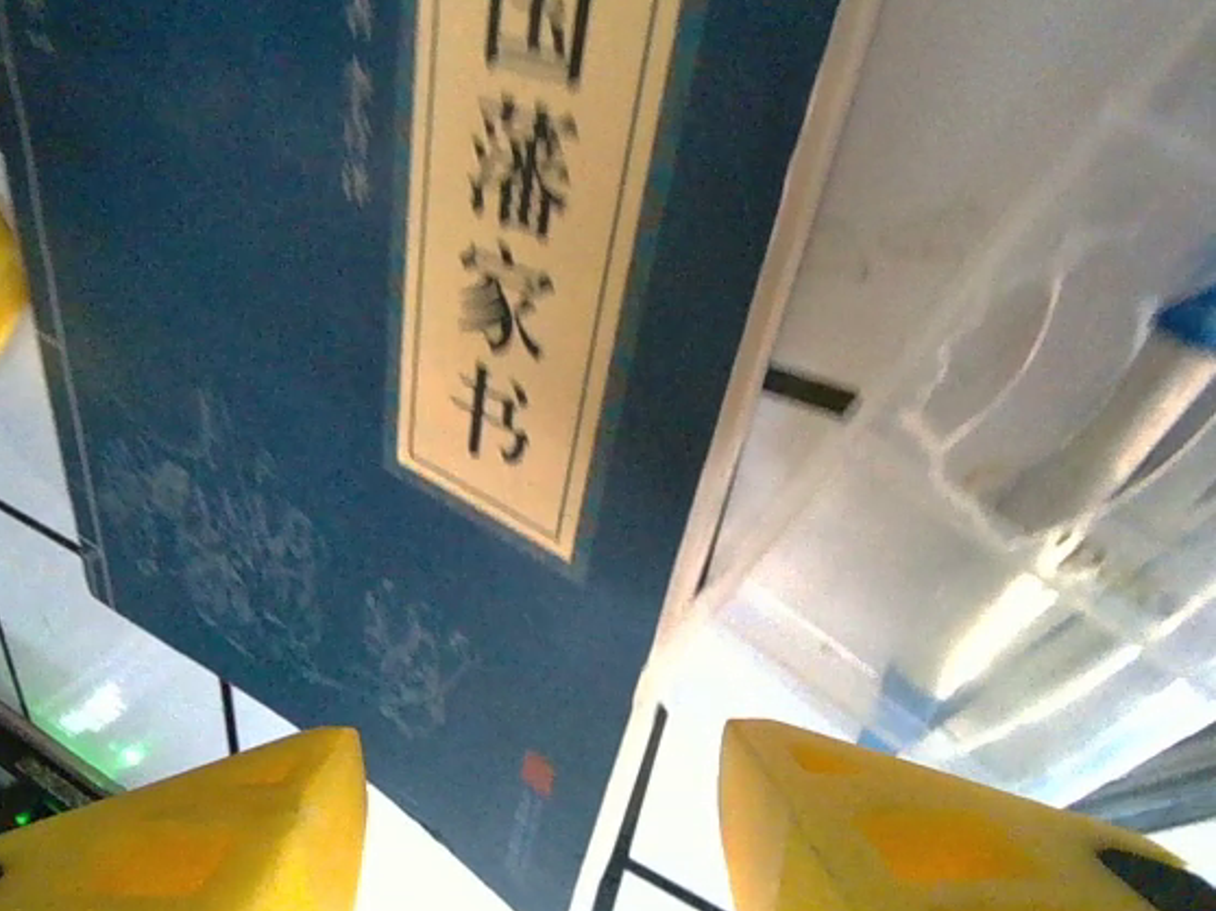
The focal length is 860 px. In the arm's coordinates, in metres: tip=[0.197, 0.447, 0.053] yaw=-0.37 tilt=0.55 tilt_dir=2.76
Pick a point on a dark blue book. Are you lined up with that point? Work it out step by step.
Dark blue book: pixel (258, 312)
Where the gripper would land: (636, 639)
Gap right in the picture ≈ -0.061 m
Gap up in the picture ≈ 0.035 m
Picture right, in the arm's axes = (cos(yaw), sin(yaw)) = (cos(-0.37), sin(-0.37)) = (0.932, -0.362)
Picture up, in the arm's axes = (-sin(yaw), cos(yaw)) = (0.362, 0.932)
Move = gap right * picture right + gap up * picture up = -0.061 * (0.932, -0.362) + 0.035 * (0.362, 0.932) = (-0.044, 0.055) m
Goal = tip + move = (0.197, 0.447) + (-0.044, 0.055) = (0.153, 0.502) m
Length of the move = sqrt((-0.044)^2 + 0.055^2) = 0.070 m
Lined up (within 0.02 m)? 0.070 >= 0.02, so no
